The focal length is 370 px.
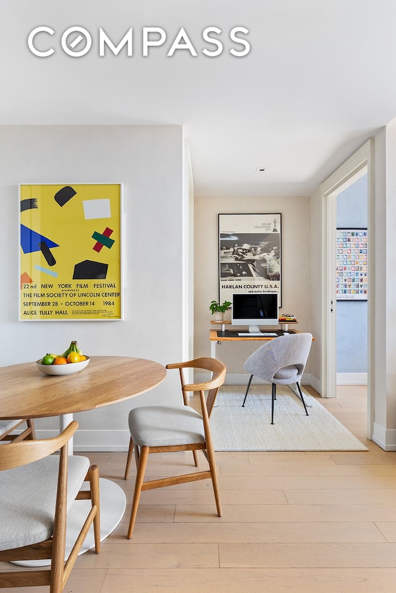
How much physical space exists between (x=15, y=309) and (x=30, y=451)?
1.94 m

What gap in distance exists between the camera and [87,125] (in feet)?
9.12

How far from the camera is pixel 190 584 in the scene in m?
1.51

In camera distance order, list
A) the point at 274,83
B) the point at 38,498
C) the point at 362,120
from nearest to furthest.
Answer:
1. the point at 38,498
2. the point at 274,83
3. the point at 362,120

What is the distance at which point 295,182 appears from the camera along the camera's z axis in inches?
166

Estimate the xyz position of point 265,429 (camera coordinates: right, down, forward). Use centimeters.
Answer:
(57, 113, 318)

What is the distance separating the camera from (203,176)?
4.01 meters

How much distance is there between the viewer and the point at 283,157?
137 inches

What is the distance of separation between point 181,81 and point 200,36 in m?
0.39

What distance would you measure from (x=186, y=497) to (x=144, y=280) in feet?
4.83

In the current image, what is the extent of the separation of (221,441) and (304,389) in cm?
190

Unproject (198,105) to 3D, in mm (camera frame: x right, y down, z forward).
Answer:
(6, -1263, 2471)

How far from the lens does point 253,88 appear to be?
226 centimetres

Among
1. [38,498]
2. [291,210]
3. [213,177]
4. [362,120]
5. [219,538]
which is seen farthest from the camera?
[291,210]

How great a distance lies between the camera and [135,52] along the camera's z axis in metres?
1.92

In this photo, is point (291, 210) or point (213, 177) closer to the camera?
point (213, 177)

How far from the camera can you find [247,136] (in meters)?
2.97

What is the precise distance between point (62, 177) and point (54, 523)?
2.32 metres

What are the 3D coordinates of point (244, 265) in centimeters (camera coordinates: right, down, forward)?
(59, -39, 475)

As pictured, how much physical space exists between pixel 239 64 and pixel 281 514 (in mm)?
2429

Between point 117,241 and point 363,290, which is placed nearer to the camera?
point 117,241

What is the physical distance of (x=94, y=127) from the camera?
9.12 feet

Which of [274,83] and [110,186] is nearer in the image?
[274,83]
